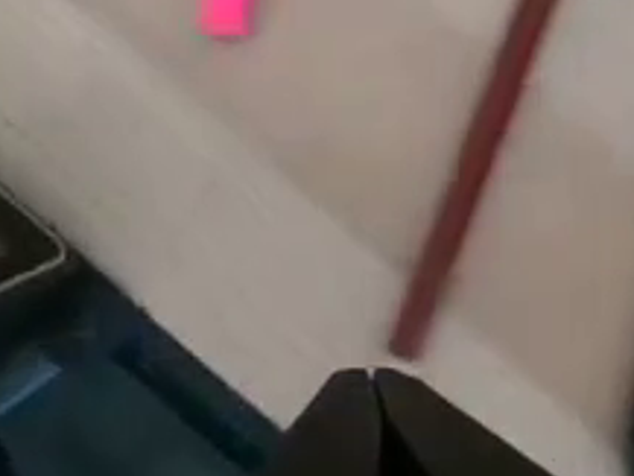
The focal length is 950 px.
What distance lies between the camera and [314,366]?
204mm

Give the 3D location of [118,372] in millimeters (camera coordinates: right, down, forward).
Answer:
(-45, 30, 210)

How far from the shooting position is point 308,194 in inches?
7.89

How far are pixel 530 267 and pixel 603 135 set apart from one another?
3.0 cm

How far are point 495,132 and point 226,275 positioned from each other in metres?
0.064

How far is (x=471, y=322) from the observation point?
197mm

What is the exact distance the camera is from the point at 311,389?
20.5 cm

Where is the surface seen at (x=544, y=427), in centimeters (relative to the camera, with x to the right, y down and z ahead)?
(4.7, 3.9, 19.7)

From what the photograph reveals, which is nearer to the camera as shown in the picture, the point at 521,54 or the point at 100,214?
the point at 521,54

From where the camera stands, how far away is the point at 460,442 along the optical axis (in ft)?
0.280

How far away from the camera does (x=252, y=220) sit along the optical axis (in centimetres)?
20.3

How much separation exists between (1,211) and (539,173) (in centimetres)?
11.1

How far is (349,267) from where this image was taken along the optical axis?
0.200 meters

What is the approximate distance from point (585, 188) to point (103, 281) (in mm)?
104

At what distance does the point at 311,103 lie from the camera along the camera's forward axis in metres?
0.198

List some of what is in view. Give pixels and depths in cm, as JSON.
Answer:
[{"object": "brown pencil", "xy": [524, 62], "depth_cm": 18.8}]
